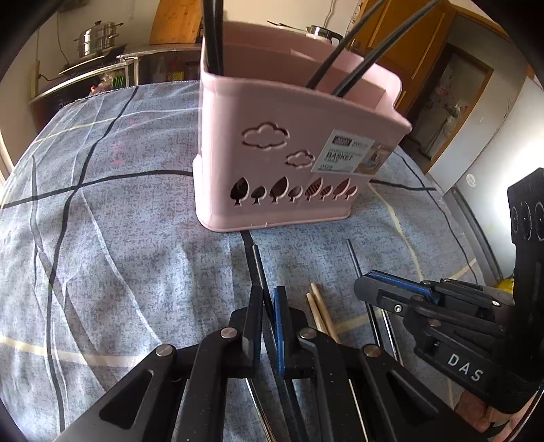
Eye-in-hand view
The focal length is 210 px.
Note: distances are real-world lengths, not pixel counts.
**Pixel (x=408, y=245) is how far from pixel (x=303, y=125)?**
18.1 centimetres

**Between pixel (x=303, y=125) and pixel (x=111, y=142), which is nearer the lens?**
pixel (x=303, y=125)

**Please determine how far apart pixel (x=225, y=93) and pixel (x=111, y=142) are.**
20.3 centimetres

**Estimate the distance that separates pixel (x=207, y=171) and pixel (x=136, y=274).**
8.2 centimetres

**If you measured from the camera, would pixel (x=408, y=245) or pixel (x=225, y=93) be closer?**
pixel (x=225, y=93)

